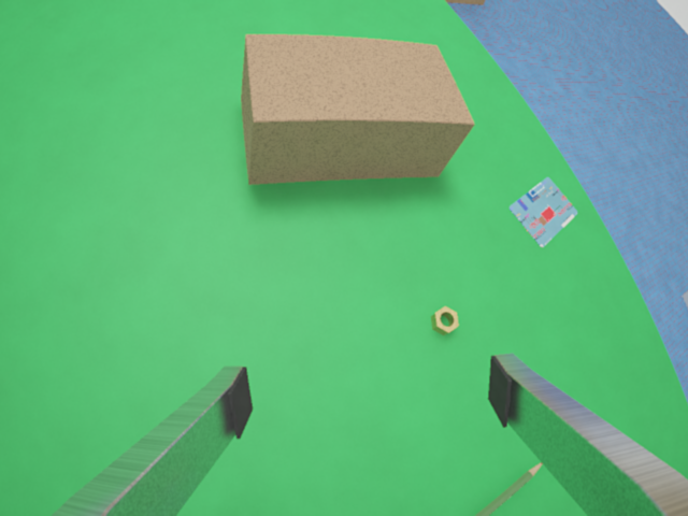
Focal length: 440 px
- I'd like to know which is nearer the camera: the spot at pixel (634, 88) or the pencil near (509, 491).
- The pencil near (509, 491).
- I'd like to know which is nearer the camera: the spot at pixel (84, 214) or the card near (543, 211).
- The spot at pixel (84, 214).
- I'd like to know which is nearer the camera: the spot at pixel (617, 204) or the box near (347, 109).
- The box near (347, 109).
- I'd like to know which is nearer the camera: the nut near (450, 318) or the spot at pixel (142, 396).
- The spot at pixel (142, 396).
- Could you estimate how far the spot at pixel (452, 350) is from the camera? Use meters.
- About 0.343 m.
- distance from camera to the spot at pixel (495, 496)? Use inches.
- About 11.7 in.
